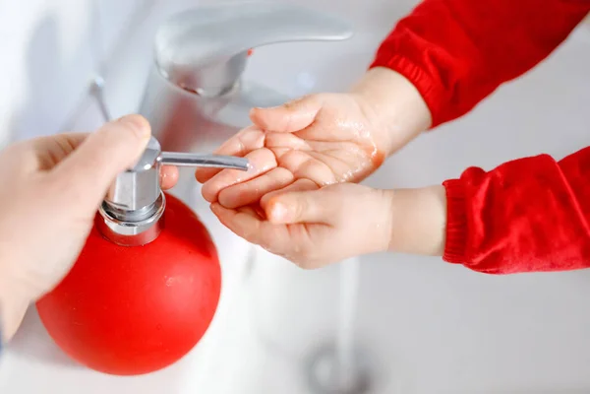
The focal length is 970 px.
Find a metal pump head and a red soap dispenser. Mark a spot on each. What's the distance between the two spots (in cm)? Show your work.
Metal pump head: pixel (147, 194), depth ≈ 46.5 cm
Red soap dispenser: pixel (139, 276), depth ≈ 48.5 cm
Offset in the image plane ≈ 4.1 cm
Depth offset = 48.5 - 46.5 = 2.0 cm
Straight-line distance = √(offset in the image plane² + depth offset²) = √(4.1² + 2.0²) = 4.6 cm
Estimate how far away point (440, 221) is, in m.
0.569
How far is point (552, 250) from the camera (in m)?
0.552
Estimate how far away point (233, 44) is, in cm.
54.2
